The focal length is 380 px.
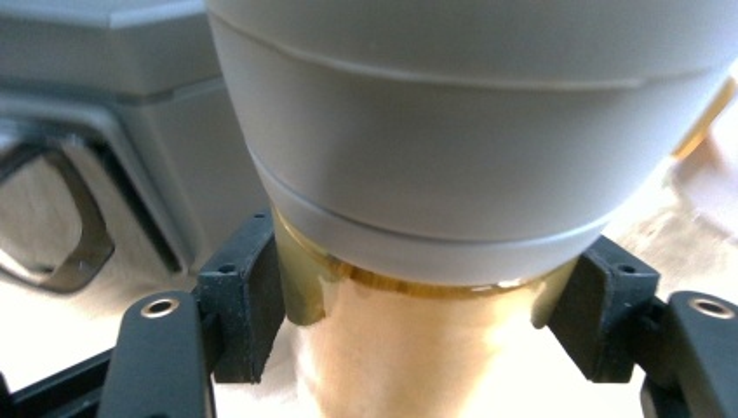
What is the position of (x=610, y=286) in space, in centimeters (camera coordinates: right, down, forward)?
(4.5, 1.5, 7.1)

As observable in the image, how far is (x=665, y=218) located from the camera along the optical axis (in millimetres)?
216

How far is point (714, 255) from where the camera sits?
19.9 cm

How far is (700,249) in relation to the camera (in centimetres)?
20.1

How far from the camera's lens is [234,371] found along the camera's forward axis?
2.97 inches

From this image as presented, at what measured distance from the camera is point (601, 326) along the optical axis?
2.88 inches

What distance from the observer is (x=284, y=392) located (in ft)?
0.479

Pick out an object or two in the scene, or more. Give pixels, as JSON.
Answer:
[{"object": "amber bottle", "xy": [409, 347]}]

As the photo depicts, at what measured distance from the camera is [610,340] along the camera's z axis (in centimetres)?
7.3

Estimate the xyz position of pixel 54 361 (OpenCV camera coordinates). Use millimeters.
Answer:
(-129, 62, 153)

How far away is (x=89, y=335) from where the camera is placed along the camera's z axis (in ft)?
0.530
